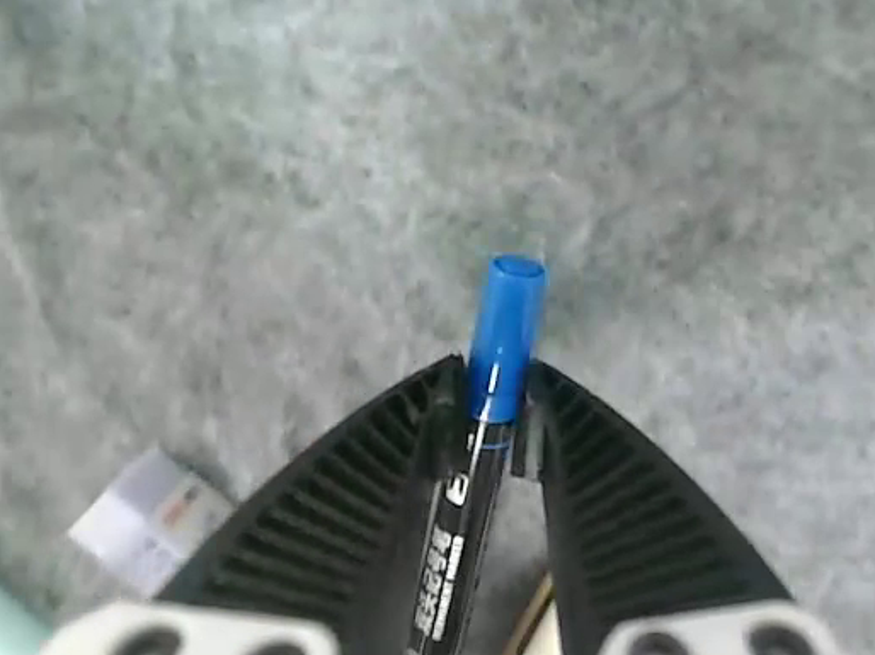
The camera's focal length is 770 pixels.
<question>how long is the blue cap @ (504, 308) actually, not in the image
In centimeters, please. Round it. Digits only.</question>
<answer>3</answer>
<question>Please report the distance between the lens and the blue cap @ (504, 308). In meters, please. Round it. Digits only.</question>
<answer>0.12</answer>
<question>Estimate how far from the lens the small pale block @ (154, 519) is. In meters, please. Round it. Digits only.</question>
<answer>0.14</answer>
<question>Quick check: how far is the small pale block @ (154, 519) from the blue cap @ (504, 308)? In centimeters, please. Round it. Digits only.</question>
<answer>8</answer>
